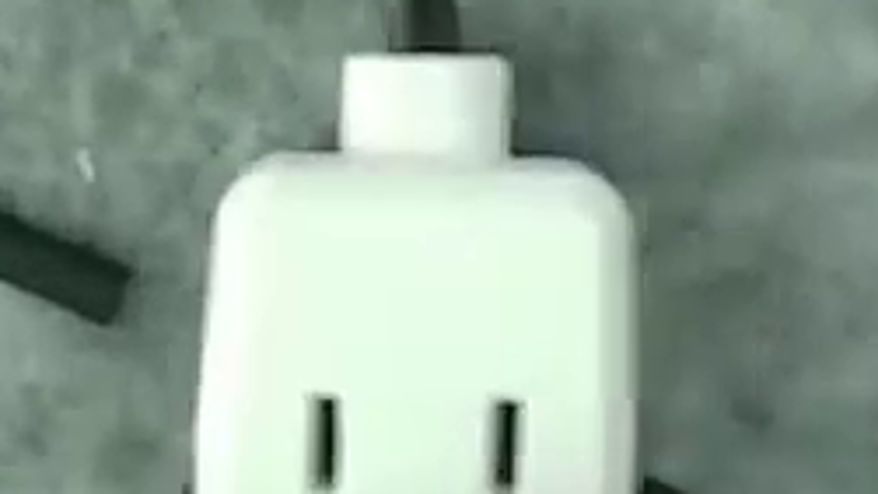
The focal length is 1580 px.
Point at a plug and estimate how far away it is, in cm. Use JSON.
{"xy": [414, 411], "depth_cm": 10.6}
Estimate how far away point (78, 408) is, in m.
0.126
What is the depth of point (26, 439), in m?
0.127
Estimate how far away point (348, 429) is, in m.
0.106
